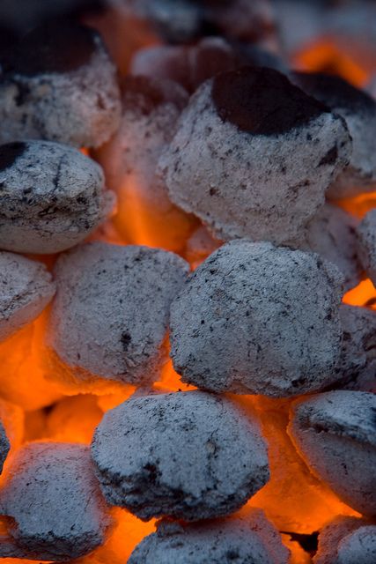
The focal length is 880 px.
Does the ash-covered charcoal at <254, 155> stretch wider than 70 mm? Return a boolean. False
What distance is the ash-covered charcoal at <254, 155> from the camera at? Reply in plain English. The distance between the lens and the ash-covered charcoal at <254, 155> is 242 mm.
